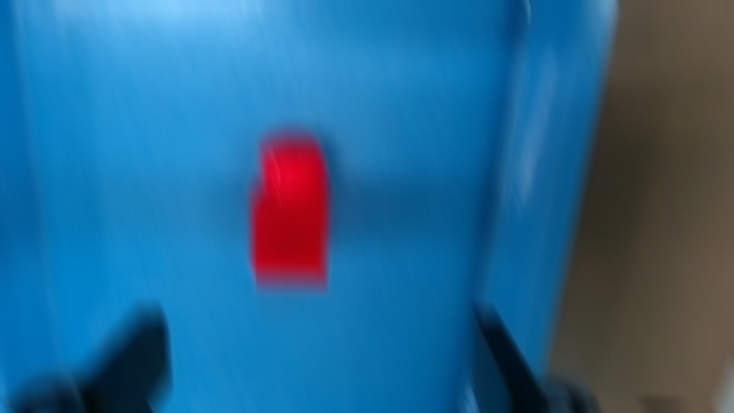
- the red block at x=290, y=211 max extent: 6.1 centimeters
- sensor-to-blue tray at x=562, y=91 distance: 20.5 centimeters
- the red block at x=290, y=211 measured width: 3.1 centimeters
